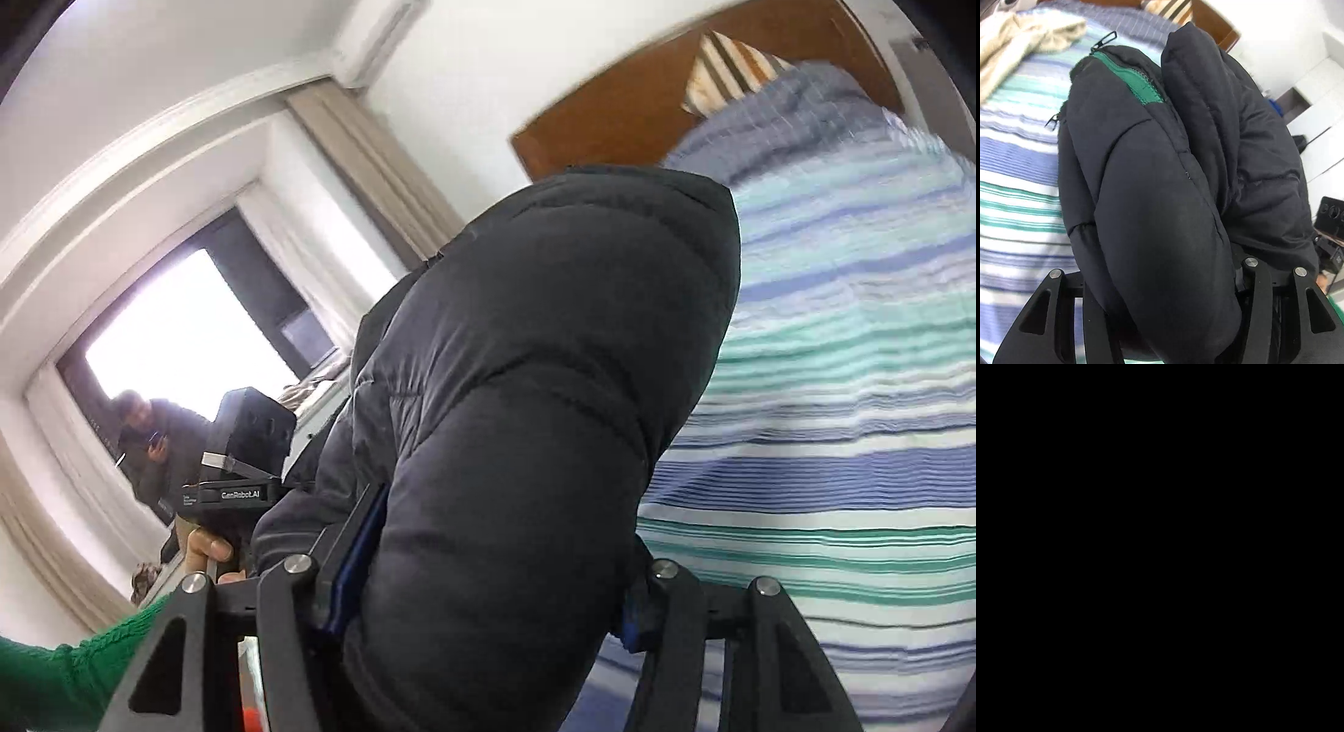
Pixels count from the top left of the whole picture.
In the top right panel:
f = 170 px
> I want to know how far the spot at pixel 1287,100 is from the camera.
~181.7 centimeters
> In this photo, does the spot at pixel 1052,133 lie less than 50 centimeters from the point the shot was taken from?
yes
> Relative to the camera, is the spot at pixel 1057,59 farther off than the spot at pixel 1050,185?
yes
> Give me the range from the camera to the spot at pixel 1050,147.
~22.7 centimeters
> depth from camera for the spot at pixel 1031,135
~21.2 centimeters
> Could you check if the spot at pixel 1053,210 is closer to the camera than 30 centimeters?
yes
